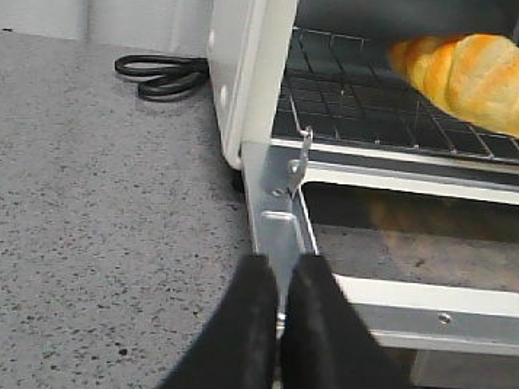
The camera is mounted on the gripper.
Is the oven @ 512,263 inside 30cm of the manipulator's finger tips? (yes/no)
no
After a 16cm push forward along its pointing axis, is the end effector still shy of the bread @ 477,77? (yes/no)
yes
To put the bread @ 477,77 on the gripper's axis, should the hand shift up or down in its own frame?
down
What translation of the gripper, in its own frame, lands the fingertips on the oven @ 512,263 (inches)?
right by 5.7 / down by 6.9 / forward by 11.1
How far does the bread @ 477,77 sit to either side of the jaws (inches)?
right by 4.8
